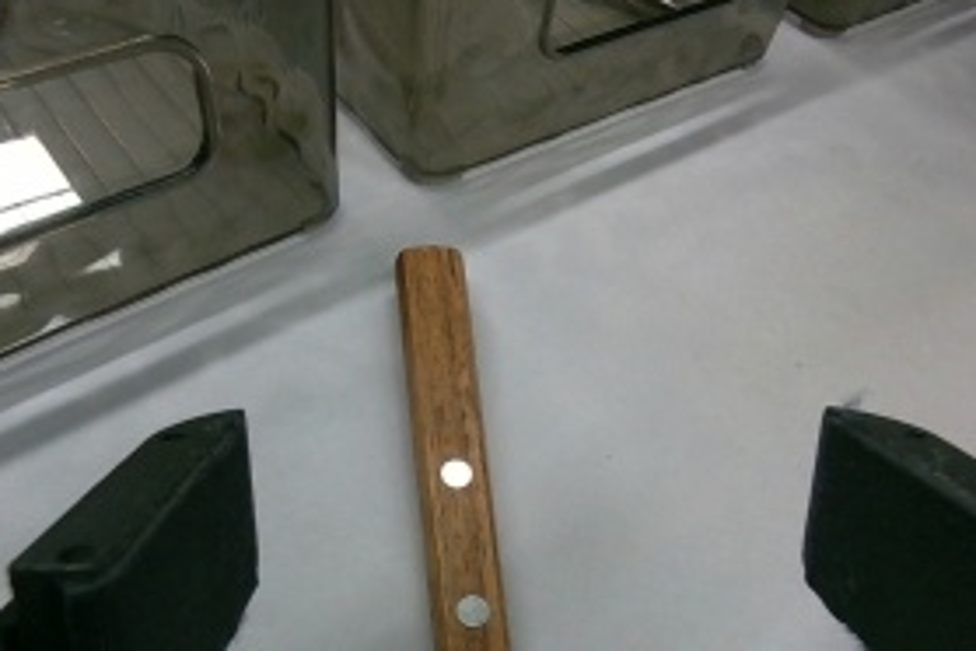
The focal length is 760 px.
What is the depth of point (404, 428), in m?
0.17
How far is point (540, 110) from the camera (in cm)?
21.4
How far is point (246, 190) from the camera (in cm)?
17.4
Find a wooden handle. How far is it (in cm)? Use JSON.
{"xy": [470, 617], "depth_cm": 13.5}
